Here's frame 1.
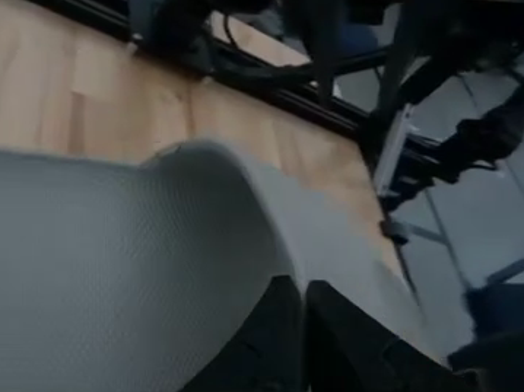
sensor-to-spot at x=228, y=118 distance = 643 millimeters
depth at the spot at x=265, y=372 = 63 millimeters
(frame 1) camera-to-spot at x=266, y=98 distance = 719 millimeters
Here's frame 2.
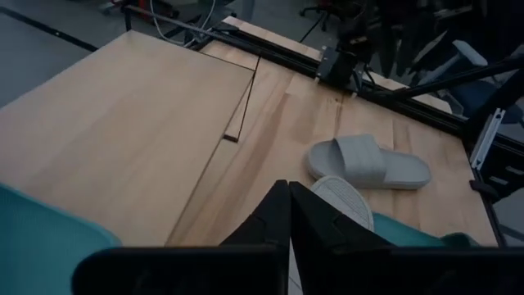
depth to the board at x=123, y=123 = 268 millimeters
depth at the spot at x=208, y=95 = 332 millimeters
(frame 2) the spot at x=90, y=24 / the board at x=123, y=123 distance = 2566 millimeters
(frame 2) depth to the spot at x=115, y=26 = 2287 millimeters
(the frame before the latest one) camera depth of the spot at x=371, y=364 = 64 millimeters
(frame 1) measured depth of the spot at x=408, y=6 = 251 millimeters
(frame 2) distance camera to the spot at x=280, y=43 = 825 millimeters
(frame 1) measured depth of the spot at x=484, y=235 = 3068 millimeters
